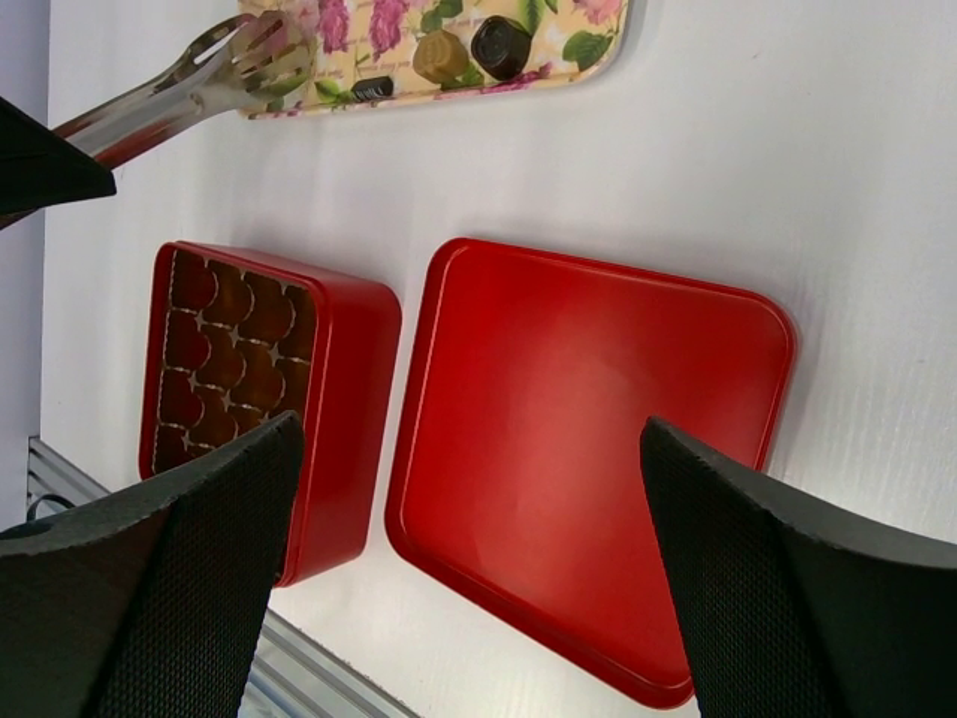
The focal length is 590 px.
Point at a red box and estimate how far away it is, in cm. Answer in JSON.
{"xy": [260, 335], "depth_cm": 35.8}
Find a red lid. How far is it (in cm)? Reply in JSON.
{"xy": [546, 355], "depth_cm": 29.0}
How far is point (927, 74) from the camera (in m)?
0.199
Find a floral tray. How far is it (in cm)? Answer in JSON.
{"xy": [370, 38], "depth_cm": 34.8}
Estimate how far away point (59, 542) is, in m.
0.068
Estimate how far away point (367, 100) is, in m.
0.347
